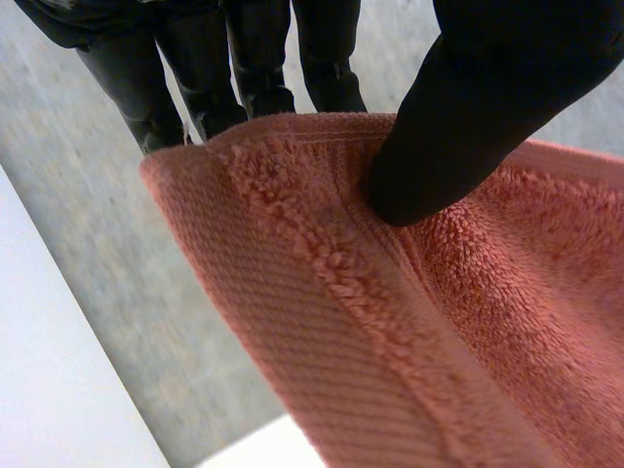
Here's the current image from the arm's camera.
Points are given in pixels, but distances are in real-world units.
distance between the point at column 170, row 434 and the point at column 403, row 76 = 76.4 centimetres.
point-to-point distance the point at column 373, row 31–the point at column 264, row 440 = 74.1 centimetres.
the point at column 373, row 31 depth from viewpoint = 69.3 centimetres.
